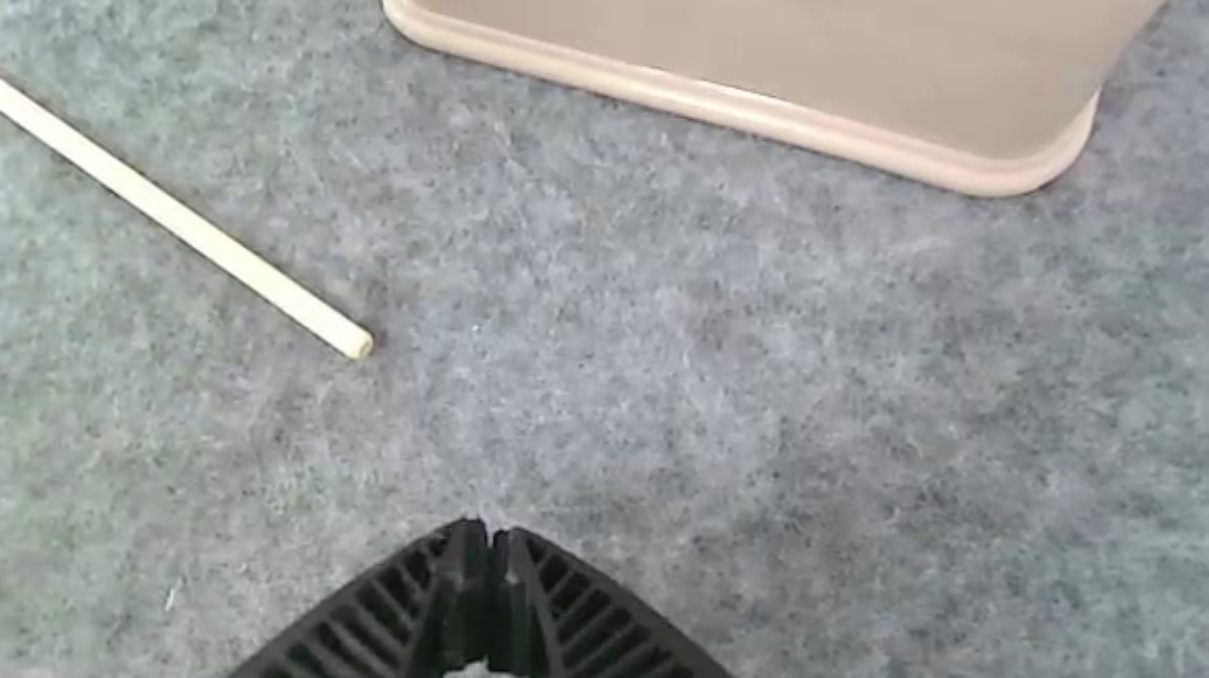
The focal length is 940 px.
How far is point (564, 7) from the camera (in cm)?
17.6
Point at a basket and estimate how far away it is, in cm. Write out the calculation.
Position in the image: (752, 13)
Edges: (431, 47), (1124, 47)
Size in the image = 1124 - 431 = 693 px
True size: about 12.7 cm
Depth = focal length * true size / size in the image = 940 * 12.7 / 693 = 17.2 cm
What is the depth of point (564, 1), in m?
0.175
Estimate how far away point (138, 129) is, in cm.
19.9
